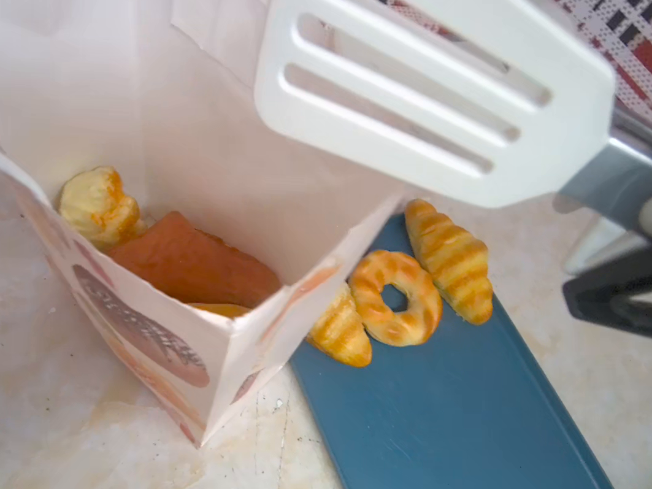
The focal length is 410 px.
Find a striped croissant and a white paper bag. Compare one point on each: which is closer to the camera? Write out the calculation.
Striped croissant: at (452, 254), depth ~ 45.4 cm
White paper bag: at (88, 83), depth ~ 27.8 cm
Compare the depths: 27.8 < 45.4
Answer: white paper bag
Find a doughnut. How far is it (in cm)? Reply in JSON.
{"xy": [386, 267], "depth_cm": 44.8}
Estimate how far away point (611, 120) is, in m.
0.102
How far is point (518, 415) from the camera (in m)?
0.439
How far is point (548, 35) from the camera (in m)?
0.087
